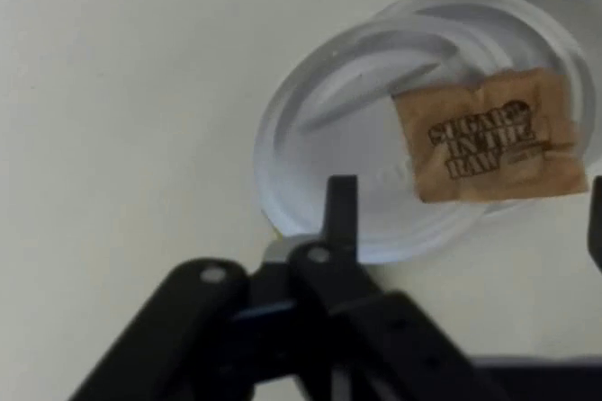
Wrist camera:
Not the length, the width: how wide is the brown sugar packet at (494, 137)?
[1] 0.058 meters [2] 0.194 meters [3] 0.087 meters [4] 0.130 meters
1
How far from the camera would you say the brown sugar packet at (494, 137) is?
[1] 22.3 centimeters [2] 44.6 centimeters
1
